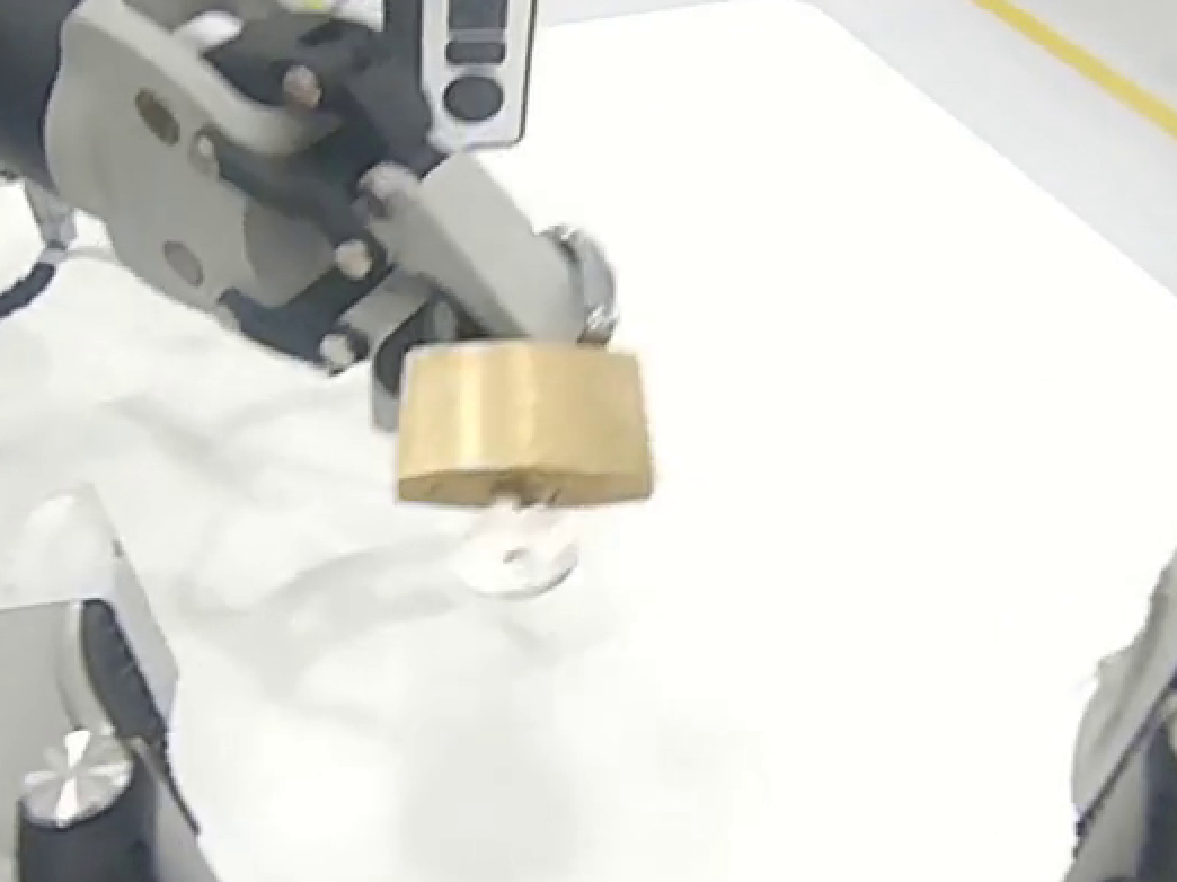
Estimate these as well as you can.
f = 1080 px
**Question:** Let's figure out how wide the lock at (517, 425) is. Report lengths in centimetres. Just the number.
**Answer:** 3

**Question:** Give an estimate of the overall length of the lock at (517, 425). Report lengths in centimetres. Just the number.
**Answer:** 5

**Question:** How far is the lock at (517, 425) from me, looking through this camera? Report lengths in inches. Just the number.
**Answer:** 8

